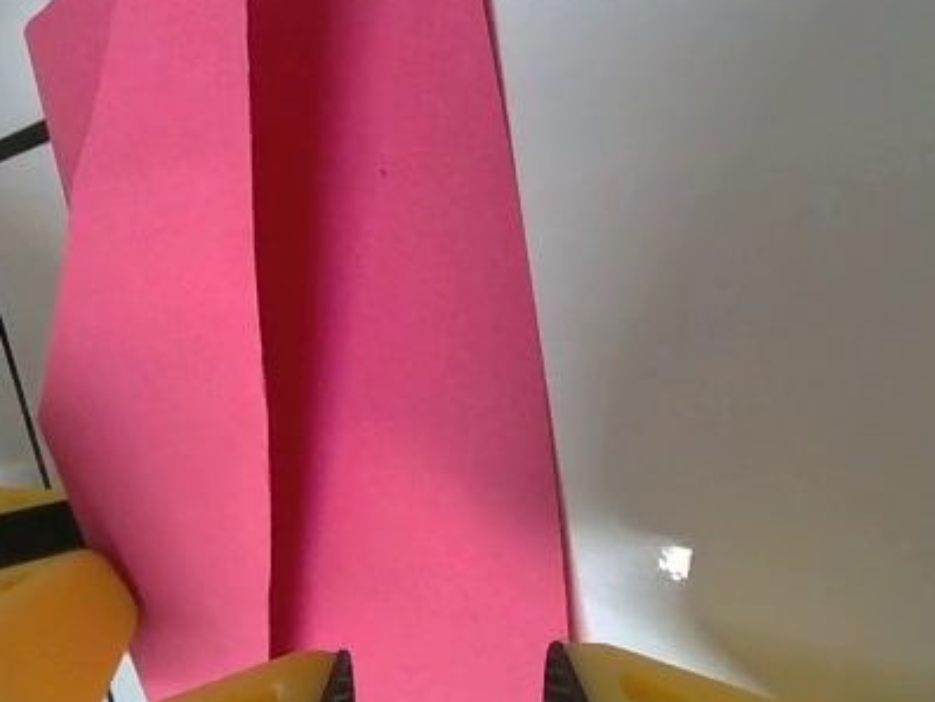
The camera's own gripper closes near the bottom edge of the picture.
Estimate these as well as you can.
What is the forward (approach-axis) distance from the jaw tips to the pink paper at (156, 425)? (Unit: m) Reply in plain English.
Measured along the approach axis, the fingertips are short of the pink paper at (156, 425) by 0.047 meters.
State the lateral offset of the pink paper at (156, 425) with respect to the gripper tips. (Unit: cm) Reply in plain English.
The side-to-side move that centers the gripper on the pink paper at (156, 425) is 4.2 centimeters to the left.
